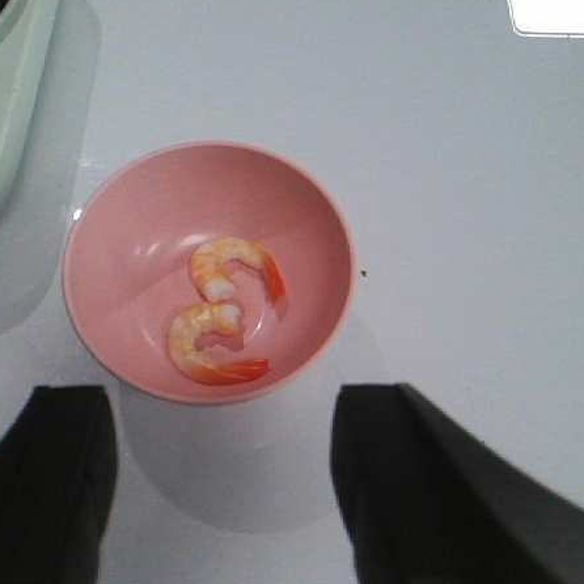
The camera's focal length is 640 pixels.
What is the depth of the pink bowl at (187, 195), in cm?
30.6
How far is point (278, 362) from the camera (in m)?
0.311
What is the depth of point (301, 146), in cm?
39.7
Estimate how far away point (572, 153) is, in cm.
38.6
